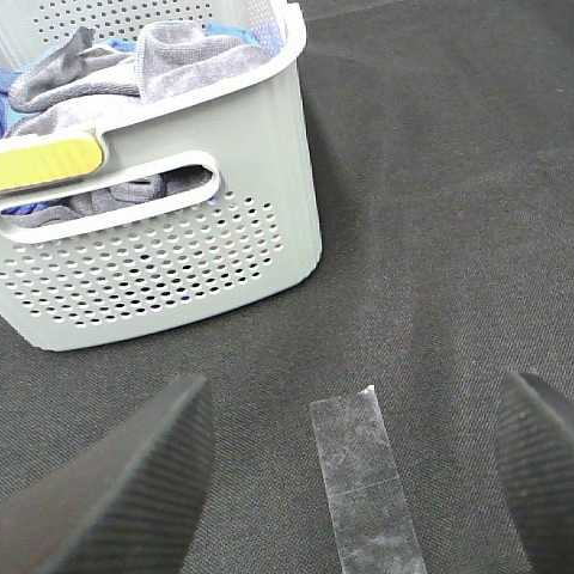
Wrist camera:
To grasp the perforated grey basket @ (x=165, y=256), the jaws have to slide left.
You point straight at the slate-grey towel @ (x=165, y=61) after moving 5 inches to the left and 2 inches up.
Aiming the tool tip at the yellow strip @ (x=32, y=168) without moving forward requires 6 inches to the left and 0 inches up.
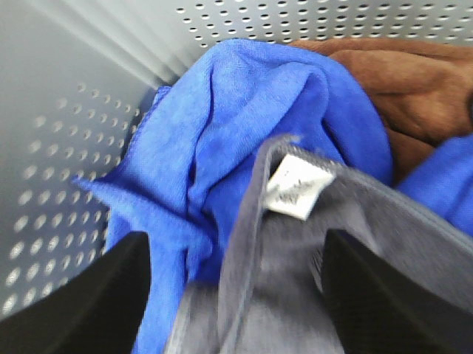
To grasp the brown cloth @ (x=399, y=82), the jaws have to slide right.
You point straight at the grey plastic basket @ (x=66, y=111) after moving 3 inches to the left and 1 inch up.
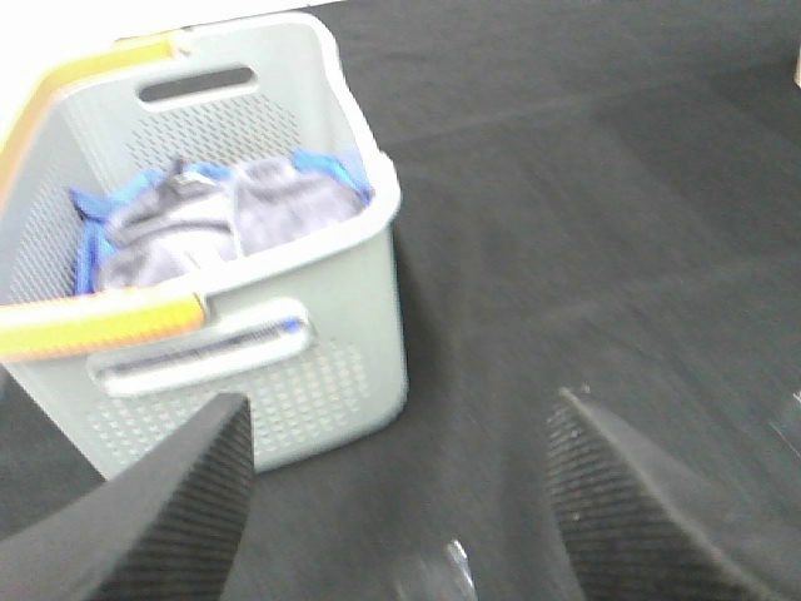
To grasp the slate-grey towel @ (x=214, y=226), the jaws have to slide left.
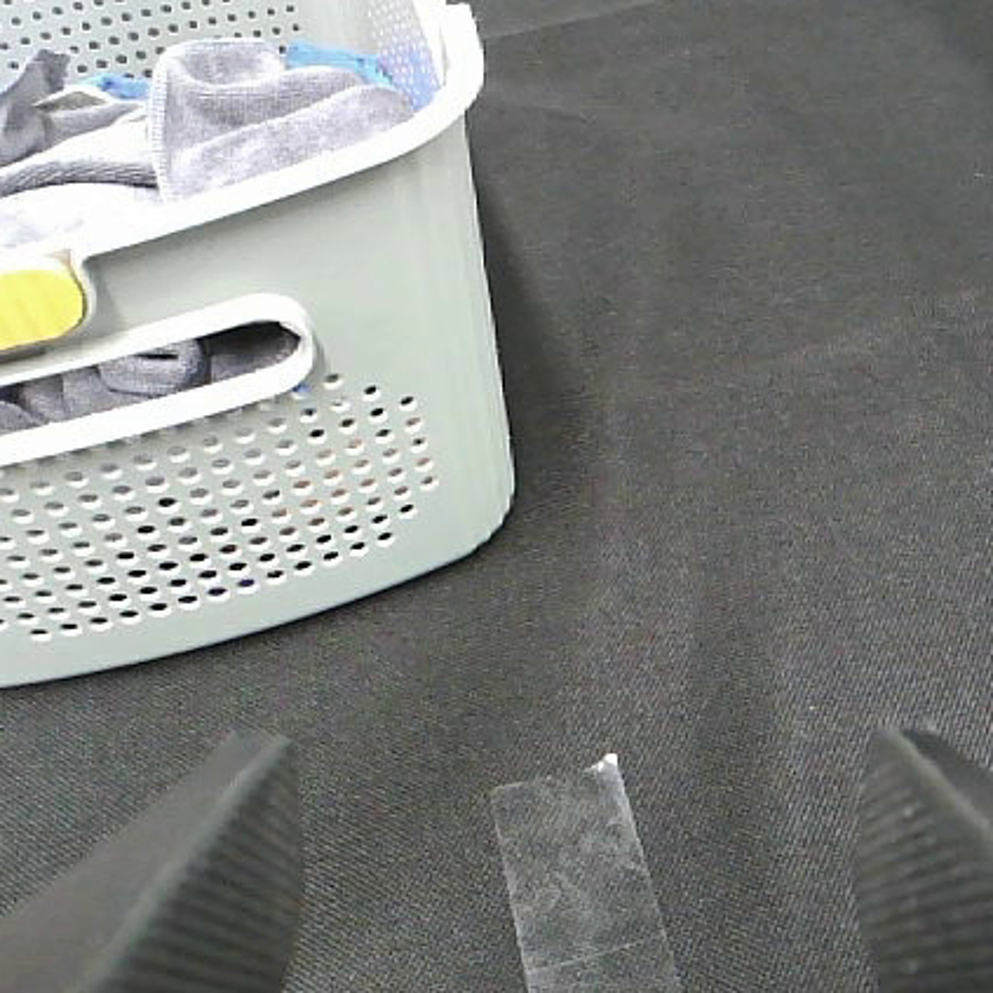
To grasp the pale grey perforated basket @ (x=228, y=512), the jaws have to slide left.
